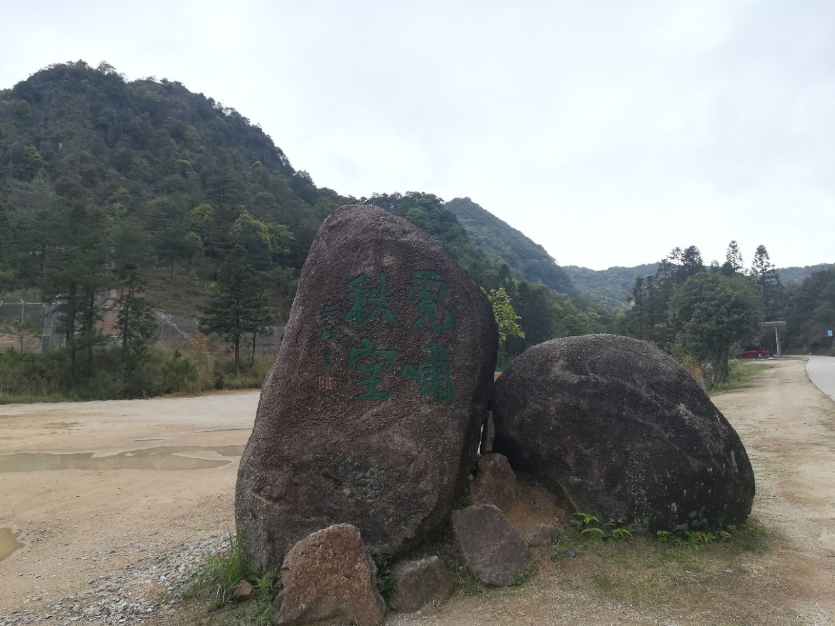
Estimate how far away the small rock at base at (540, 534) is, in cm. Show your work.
Opposite edges: (525, 535), (558, 535)
Actual size ~ 27.7 cm
Size in the image = 558 - 525 = 33 px
Focal length ~ 540 px
Depth = focal length * actual size / size in the image = 540 * 27.7 / 33 = 453.3 cm
